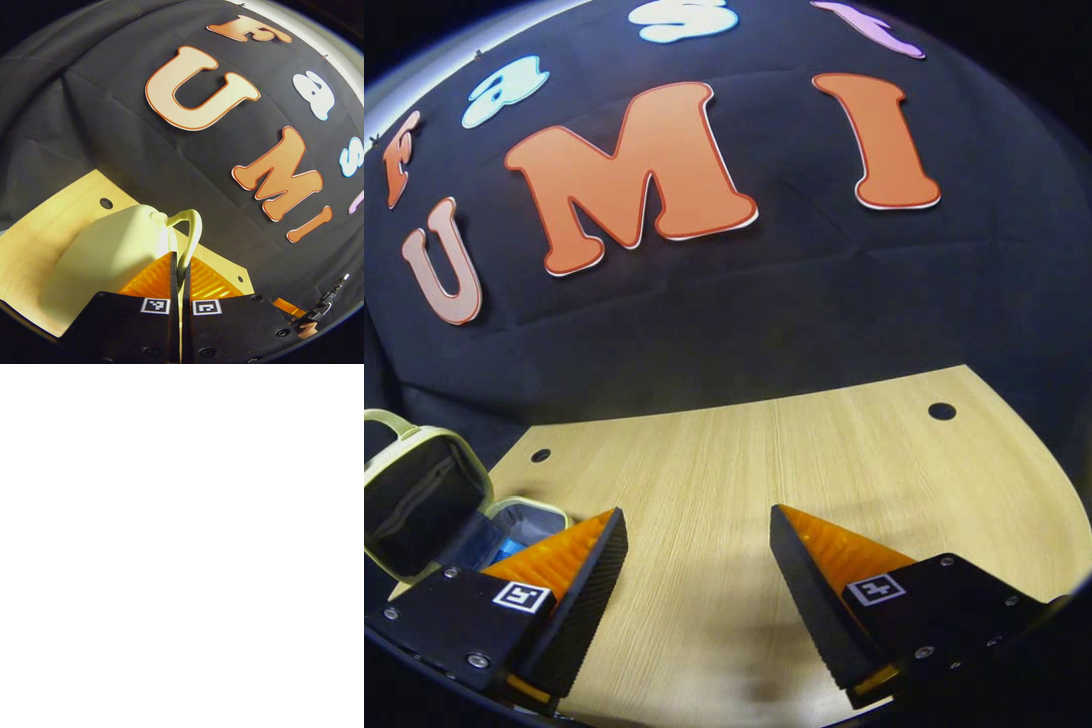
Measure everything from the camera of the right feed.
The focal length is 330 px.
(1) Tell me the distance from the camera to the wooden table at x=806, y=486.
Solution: roughly 43.5 cm
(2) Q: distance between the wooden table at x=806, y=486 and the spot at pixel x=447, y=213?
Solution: roughly 86.8 cm
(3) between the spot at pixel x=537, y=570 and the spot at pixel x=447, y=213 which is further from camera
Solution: the spot at pixel x=447, y=213
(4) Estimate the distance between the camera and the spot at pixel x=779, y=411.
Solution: roughly 61.5 cm
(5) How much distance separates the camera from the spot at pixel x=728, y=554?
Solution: roughly 35.1 cm
